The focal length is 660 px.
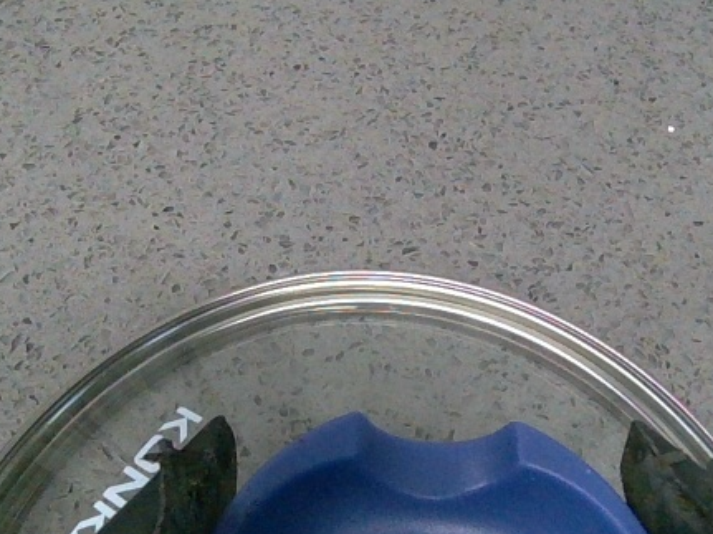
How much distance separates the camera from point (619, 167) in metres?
0.20

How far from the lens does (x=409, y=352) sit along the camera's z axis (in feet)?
0.51

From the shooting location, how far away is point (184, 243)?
0.17 metres

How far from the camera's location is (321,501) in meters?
0.08

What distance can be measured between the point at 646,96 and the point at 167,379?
17.3 centimetres

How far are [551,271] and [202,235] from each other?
0.09 m

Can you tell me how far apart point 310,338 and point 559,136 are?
10.4 cm

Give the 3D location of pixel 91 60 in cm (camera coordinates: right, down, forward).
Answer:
(-8.0, -6.2, 20.6)

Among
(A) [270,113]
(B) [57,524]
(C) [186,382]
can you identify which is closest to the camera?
(B) [57,524]

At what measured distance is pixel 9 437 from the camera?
13.6 cm

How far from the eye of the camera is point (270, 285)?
0.16 meters

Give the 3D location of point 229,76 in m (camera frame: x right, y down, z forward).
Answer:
(-0.039, -0.057, 0.206)

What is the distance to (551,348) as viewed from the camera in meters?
0.15

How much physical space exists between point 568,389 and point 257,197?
0.306 feet

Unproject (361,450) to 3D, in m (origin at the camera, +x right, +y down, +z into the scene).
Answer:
(0.001, 0.024, 0.084)

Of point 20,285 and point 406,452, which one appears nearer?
point 406,452

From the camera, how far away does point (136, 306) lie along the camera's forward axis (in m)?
0.16

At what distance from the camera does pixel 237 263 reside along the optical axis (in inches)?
6.51

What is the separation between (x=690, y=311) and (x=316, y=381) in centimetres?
9.9

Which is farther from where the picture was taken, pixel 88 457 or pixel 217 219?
pixel 217 219

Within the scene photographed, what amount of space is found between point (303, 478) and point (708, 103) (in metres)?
0.20

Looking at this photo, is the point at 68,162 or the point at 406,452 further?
the point at 68,162

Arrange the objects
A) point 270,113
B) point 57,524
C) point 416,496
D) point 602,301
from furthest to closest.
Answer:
point 270,113, point 602,301, point 57,524, point 416,496
